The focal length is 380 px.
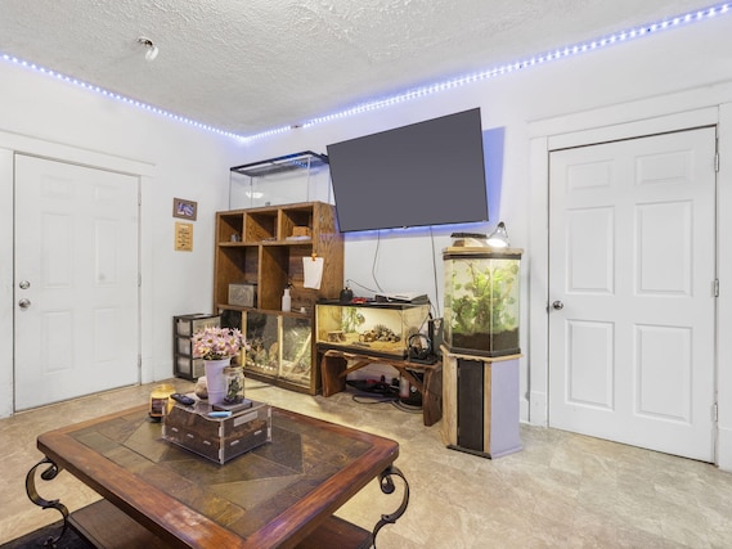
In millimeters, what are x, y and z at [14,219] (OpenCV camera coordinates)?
(-2804, -442, 3048)

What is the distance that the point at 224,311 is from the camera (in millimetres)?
4360

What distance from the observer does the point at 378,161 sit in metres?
3.45

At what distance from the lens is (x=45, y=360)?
3.25 meters

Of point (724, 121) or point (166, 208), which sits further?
point (166, 208)

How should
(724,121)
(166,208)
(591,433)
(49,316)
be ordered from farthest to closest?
1. (166,208)
2. (49,316)
3. (591,433)
4. (724,121)

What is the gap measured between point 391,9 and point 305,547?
2.86 m

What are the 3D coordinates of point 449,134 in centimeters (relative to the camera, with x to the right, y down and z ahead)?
(67, -113, 305)

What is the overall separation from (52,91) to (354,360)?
138 inches

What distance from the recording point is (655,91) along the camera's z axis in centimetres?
253

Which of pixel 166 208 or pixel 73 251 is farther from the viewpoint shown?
pixel 166 208

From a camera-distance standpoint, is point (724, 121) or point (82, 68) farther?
point (82, 68)

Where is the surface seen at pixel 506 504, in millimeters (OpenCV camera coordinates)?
(719, 1180, 1943)

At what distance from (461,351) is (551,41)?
90.5 inches

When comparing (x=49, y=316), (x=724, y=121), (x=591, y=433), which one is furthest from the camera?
(x=49, y=316)

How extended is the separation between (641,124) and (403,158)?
1.72 meters

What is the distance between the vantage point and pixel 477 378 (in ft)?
8.13

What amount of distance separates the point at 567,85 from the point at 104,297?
4379mm

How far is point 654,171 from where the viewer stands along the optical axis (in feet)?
8.37

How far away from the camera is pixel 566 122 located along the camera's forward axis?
2.83 meters

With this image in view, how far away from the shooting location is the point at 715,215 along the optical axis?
7.77 feet

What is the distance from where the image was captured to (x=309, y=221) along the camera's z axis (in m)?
4.19

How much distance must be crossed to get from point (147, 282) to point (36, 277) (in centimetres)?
89
